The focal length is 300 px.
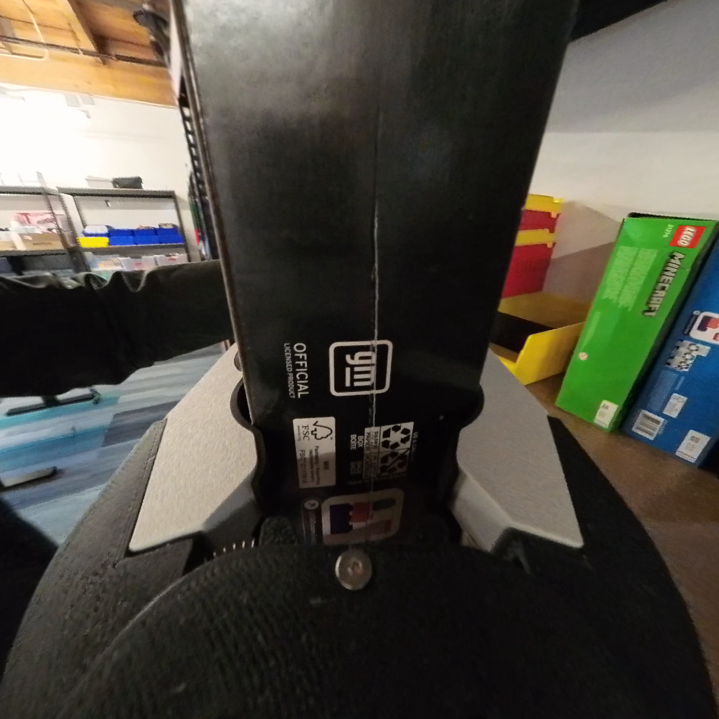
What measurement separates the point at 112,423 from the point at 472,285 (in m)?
3.08

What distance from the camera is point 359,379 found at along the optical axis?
7.6 centimetres

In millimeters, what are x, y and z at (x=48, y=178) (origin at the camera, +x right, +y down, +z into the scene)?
(-3913, -2286, 3800)

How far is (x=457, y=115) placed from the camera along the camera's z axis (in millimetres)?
53

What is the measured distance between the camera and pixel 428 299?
69 millimetres

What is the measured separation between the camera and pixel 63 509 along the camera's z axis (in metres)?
1.66

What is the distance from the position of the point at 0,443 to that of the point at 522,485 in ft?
11.15

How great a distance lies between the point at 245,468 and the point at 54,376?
365mm

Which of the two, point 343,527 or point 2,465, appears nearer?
point 343,527

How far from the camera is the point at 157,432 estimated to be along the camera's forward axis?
81 mm

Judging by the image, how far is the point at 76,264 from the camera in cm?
386.6

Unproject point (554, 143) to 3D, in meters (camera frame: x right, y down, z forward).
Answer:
(0.401, -0.444, 0.621)

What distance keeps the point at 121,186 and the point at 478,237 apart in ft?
17.68

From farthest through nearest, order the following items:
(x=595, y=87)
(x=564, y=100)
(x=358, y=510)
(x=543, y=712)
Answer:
(x=564, y=100), (x=595, y=87), (x=358, y=510), (x=543, y=712)

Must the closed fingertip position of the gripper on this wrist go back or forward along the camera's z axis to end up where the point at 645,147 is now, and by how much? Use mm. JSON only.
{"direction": "forward", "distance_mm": 350}

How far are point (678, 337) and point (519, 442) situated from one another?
16.18 inches

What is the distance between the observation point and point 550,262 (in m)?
0.67

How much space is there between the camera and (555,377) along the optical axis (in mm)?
545

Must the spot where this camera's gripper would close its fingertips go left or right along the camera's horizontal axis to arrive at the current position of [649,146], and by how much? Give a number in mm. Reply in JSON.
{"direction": "right", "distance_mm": 482}

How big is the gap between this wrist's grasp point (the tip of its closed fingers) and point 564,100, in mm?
769

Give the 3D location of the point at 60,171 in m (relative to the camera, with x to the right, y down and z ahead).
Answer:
(-3.808, -2.395, 3.847)

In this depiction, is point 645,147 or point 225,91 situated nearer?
point 225,91

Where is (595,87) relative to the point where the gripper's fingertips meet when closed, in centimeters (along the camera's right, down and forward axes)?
(42.6, -47.6, 38.9)

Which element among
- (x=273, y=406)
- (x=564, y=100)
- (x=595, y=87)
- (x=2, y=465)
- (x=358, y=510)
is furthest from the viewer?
(x=2, y=465)

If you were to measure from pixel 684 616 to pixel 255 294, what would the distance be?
93 millimetres

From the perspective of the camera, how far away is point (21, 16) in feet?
10.55

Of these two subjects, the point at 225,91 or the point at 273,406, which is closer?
the point at 225,91
